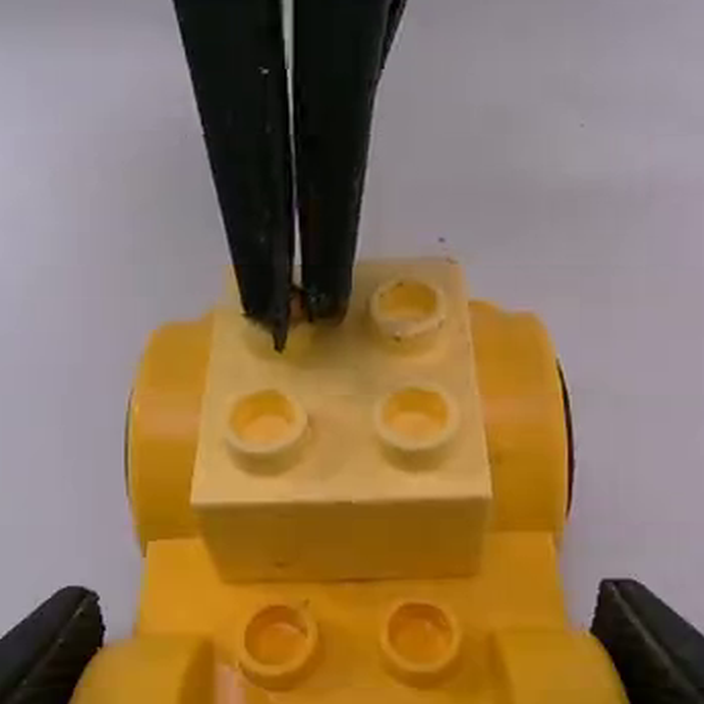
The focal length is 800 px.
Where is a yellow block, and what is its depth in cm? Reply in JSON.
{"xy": [340, 466], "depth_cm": 8.4}
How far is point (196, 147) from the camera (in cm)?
18.5
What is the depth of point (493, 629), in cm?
8.5
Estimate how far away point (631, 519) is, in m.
0.119
